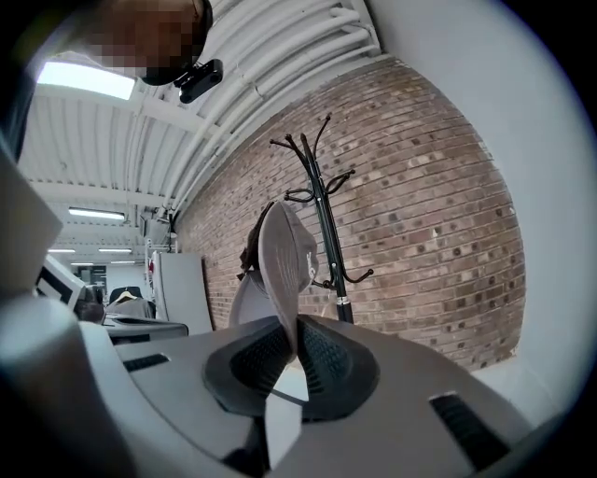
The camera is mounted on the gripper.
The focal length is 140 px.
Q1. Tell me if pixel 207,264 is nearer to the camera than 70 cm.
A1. no

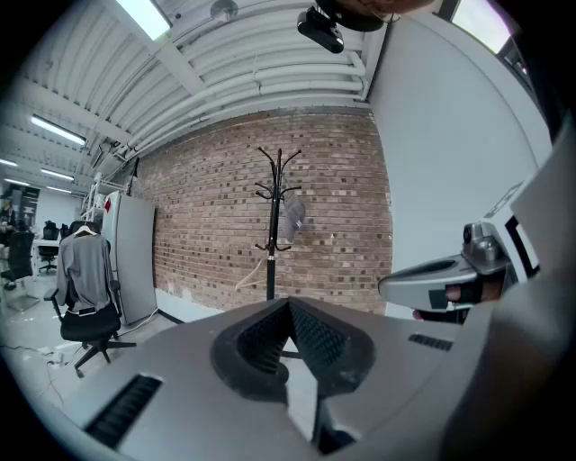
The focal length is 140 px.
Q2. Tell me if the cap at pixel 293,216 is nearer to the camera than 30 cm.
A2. no

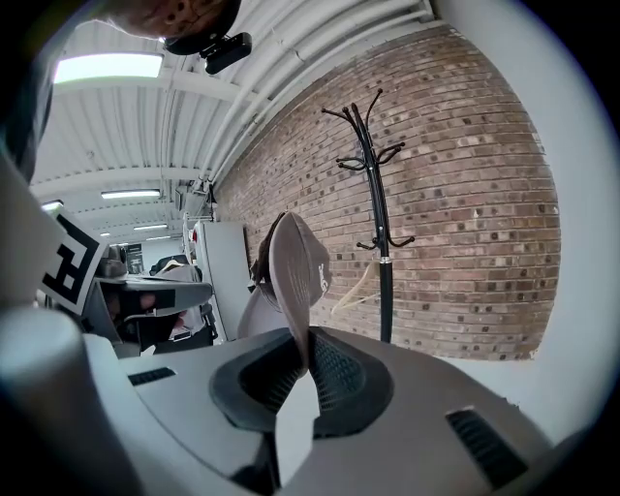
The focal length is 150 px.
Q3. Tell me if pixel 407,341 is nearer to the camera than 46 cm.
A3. no

